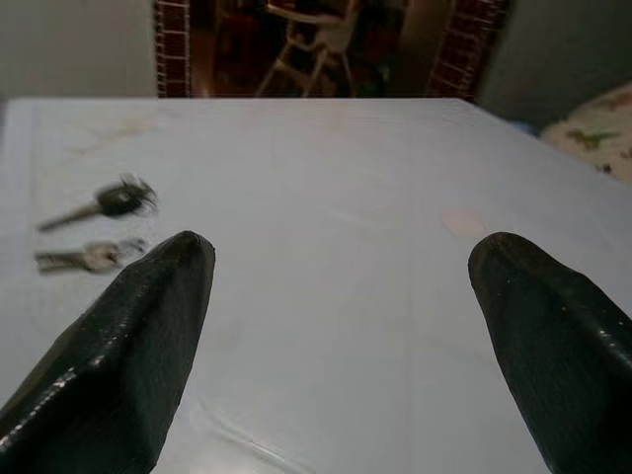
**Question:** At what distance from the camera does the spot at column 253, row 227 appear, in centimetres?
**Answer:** 34.4

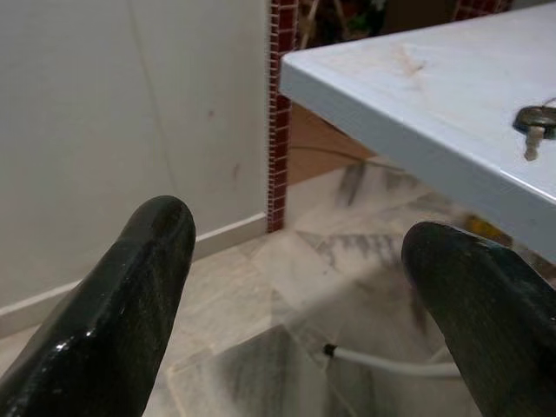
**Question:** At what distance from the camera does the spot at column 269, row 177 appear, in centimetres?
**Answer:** 103.0

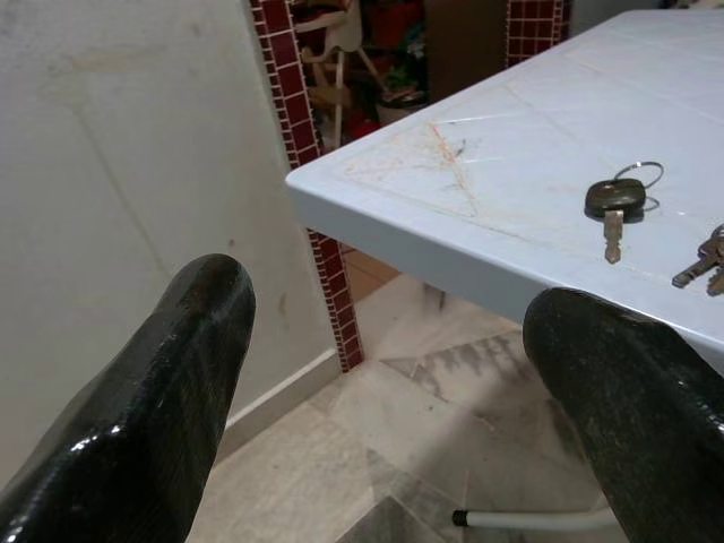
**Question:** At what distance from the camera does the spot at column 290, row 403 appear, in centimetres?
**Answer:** 106.4

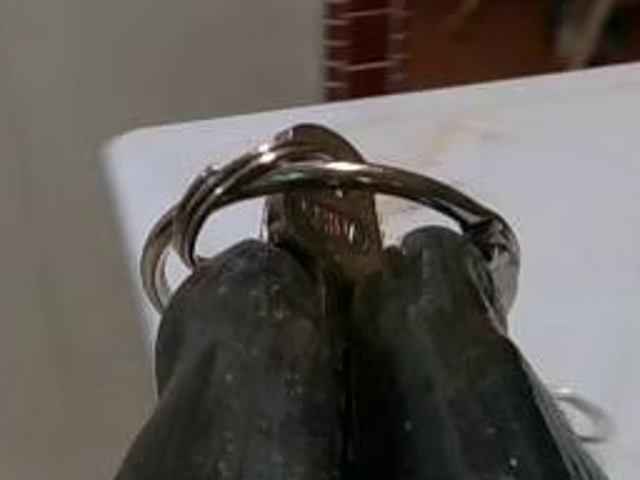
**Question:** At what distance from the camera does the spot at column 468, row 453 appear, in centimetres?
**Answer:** 6.4

